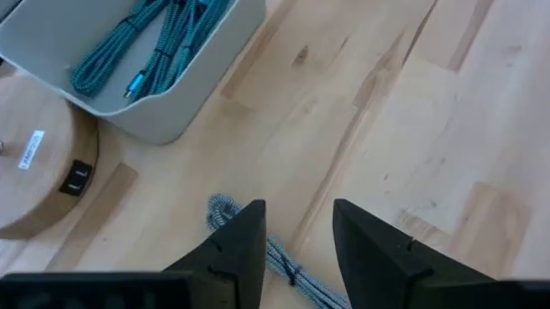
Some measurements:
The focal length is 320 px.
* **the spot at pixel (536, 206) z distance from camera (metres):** 0.235
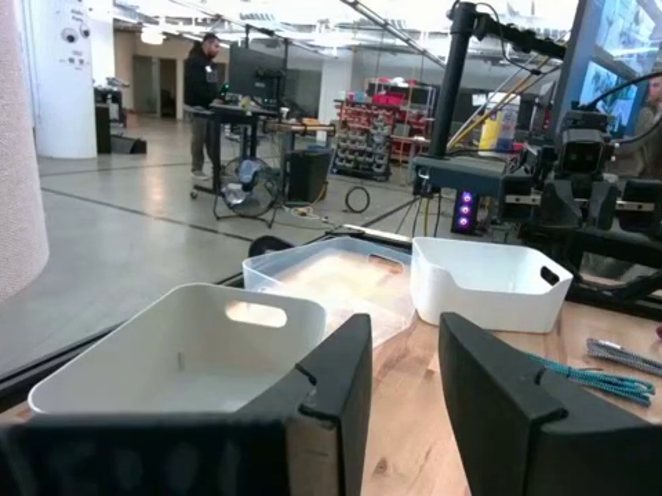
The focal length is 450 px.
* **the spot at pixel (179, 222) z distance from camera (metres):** 3.136
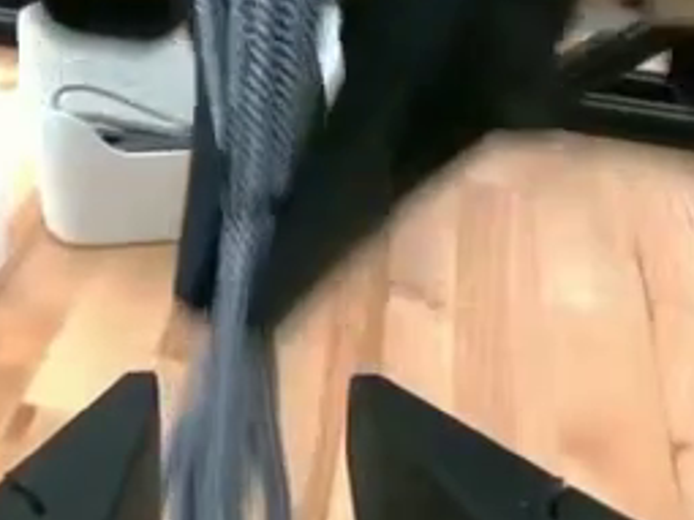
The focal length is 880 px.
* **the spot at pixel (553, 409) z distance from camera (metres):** 0.398
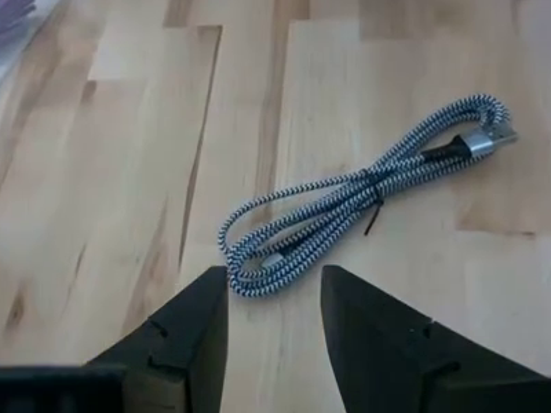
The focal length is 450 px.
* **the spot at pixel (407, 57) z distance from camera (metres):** 0.265
